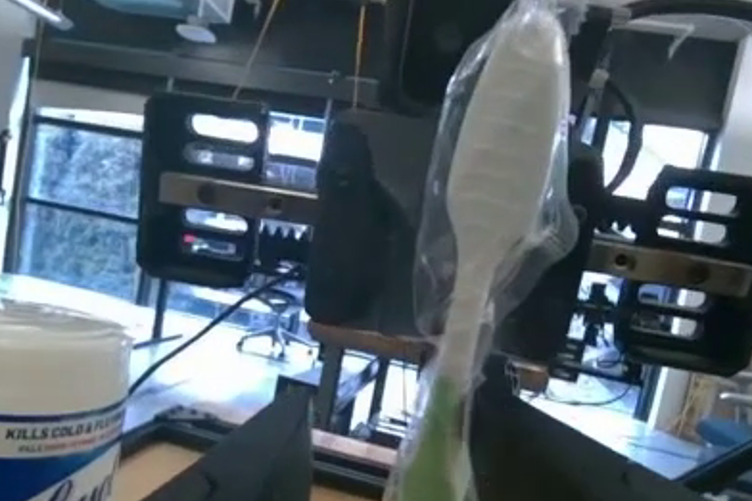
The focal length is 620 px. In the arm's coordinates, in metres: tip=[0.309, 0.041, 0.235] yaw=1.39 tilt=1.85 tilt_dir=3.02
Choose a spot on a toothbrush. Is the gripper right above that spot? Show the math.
Toothbrush: pixel (476, 256)
Going straight down, the gripper lands at: (397, 409)
Gap right in the image ≈ 0.007 m
Gap up in the image ≈ -0.008 m (measured parallel to the ground, though from here the point appears above the landing spot)
Image right, in the arm's axes = (cos(yaw), sin(yaw)) = (cos(1.39), sin(1.39)) = (0.180, 0.984)
Image up, in the arm's axes = (-sin(yaw), cos(yaw)) = (-0.984, 0.180)
Move = gap right · image right + gap up · image up = 0.007 · (0.180, 0.984) + (-0.008) · (-0.984, 0.180) = (0.009, 0.005) m
Target = tip + move = (0.309, 0.041) + (0.009, 0.005) = (0.318, 0.046) m
Length of the move = √(0.009² + 0.005²) = 0.010 m
Lined up (within 0.02 m)? 0.010 < 0.02, so yes
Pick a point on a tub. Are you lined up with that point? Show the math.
Tub: pixel (0, 429)
Going straight down, the gripper lands at: (397, 409)
Gap right in the image ≈ -0.143 m
Gap up in the image ≈ 0.151 m (measured parallel to the ground, though from here the point appears below the landing spot)
Image right, in the arm's axes = (cos(yaw), sin(yaw)) = (cos(1.39), sin(1.39)) = (0.180, 0.984)
Image up, in the arm's axes = (-sin(yaw), cos(yaw)) = (-0.984, 0.180)
Move = gap right · image right + gap up · image up = -0.143 · (0.180, 0.984) + 0.151 · (-0.984, 0.180) = (-0.174, -0.114) m
Target = tip + move = (0.309, 0.041) + (-0.174, -0.114) = (0.135, -0.073) m
Length of the move = √((-0.174)² + (-0.114)²) = 0.208 m
Lined up (within 0.02 m)? 0.208 ≥ 0.02, so no
